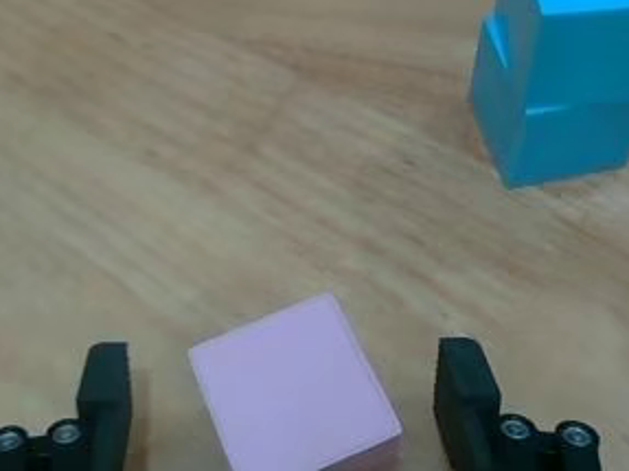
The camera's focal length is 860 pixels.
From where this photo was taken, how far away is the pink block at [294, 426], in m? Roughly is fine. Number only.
0.15
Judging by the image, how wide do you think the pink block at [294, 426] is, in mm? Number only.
30
